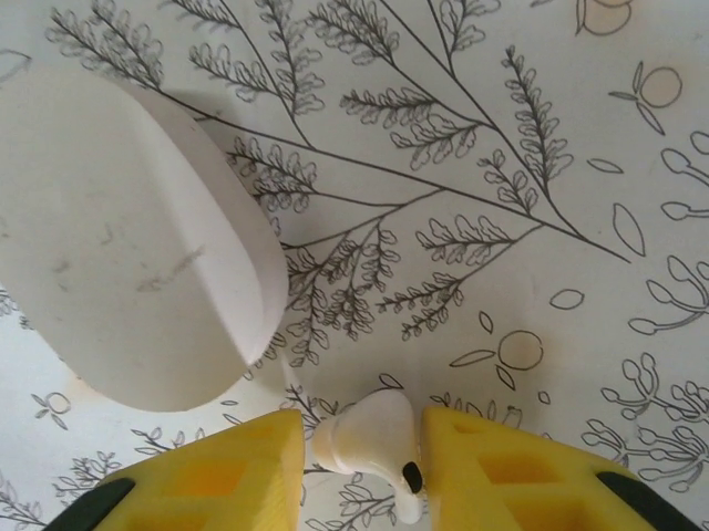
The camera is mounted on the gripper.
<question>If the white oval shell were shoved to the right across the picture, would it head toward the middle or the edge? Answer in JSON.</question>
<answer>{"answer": "the middle"}</answer>
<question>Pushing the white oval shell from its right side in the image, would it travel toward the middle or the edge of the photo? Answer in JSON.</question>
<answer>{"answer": "the edge"}</answer>
